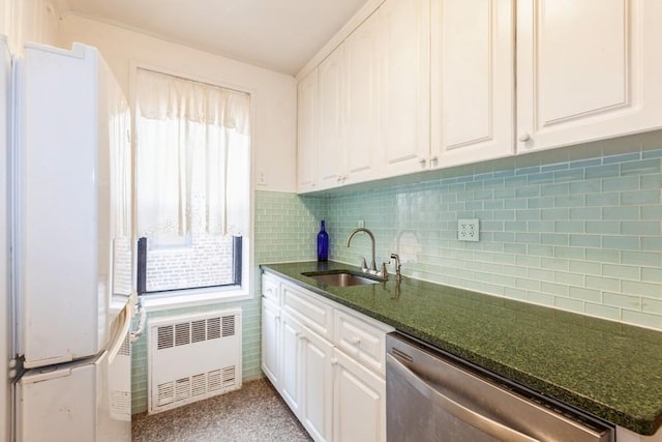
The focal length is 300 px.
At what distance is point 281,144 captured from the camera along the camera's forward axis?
2.53 meters

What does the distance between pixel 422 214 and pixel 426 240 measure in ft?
0.51

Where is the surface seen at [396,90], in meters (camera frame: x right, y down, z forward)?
(0.33, -0.65, 1.51)

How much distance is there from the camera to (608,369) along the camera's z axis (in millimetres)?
724

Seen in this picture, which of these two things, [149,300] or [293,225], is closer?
[149,300]

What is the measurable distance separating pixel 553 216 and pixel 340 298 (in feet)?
3.11

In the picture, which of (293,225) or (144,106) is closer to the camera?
(144,106)

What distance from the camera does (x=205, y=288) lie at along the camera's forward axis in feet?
7.61

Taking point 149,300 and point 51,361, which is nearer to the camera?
point 51,361

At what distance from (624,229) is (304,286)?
137 cm

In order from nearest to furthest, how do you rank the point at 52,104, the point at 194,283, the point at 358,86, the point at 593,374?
the point at 593,374
the point at 52,104
the point at 358,86
the point at 194,283

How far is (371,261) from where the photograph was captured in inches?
84.0

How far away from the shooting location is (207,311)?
2180mm

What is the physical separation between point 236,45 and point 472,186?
184 centimetres

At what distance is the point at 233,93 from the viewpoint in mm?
2293

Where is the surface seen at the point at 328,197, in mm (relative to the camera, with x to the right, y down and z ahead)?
(-23, -212, 2691)

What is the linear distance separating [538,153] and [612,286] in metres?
0.55

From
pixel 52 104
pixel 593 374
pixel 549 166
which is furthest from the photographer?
pixel 549 166

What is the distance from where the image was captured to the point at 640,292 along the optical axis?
101 centimetres

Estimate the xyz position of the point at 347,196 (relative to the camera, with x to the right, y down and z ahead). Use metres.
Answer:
(0.13, -0.20, 2.48)

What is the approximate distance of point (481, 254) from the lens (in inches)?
58.7

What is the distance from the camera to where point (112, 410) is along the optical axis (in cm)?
107

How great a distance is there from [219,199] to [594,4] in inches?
83.7
